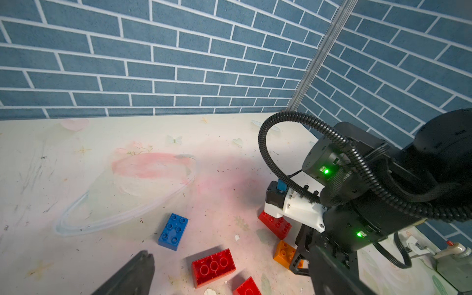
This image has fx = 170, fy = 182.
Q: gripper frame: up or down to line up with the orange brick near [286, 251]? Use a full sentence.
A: In the gripper's frame, the vertical direction toward the orange brick near [286, 251] is down.
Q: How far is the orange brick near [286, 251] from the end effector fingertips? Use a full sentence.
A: The orange brick near [286, 251] sits 26.3 centimetres from the gripper's fingertips.
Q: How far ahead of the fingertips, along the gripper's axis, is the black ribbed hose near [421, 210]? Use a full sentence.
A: The fingertips would draw level with the black ribbed hose near [421, 210] after a forward move of 4.5 centimetres.
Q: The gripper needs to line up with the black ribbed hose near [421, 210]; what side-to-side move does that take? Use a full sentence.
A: Taken left-right from the claw, the black ribbed hose near [421, 210] is located 16.4 centimetres right.
